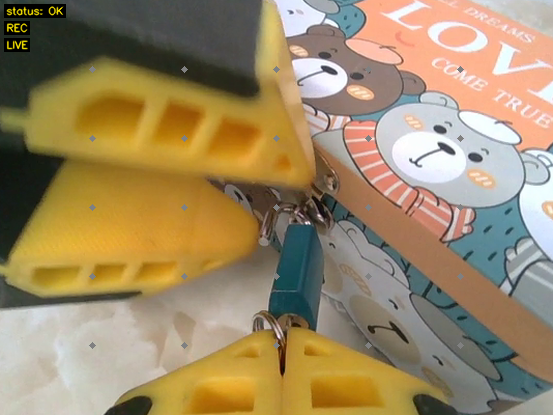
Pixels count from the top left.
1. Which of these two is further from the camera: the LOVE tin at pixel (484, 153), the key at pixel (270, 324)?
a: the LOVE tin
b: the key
a
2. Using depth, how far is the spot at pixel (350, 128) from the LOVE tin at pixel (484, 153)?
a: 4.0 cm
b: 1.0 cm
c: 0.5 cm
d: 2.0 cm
a
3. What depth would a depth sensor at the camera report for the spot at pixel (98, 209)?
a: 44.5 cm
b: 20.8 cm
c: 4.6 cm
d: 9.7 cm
d
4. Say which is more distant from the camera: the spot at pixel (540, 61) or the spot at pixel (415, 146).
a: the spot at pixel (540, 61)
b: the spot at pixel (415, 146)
a
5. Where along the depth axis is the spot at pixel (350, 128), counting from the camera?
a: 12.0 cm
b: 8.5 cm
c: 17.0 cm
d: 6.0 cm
a
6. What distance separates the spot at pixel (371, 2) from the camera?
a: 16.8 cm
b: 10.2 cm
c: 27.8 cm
a
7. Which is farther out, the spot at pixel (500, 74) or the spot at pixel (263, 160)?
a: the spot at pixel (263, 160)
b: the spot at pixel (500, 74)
b
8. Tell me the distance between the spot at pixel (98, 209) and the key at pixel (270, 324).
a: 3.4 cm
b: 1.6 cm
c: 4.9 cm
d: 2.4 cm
c
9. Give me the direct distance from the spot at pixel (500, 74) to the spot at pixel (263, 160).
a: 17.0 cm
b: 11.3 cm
b
